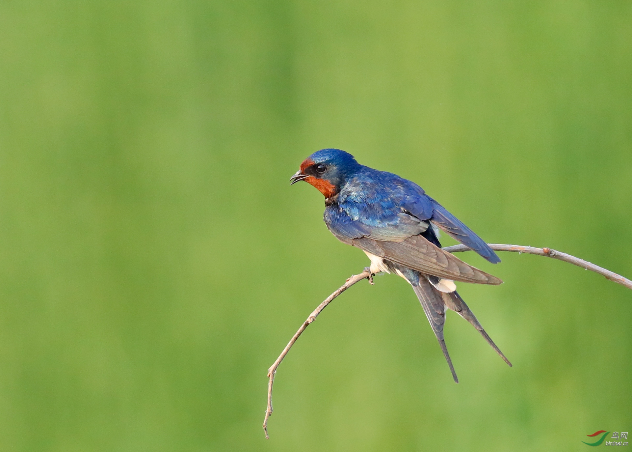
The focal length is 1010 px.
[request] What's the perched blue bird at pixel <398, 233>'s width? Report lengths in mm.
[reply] 58 mm.
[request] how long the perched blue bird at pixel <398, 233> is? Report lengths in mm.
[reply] 175 mm.
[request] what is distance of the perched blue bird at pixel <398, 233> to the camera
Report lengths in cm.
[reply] 60.5 cm.
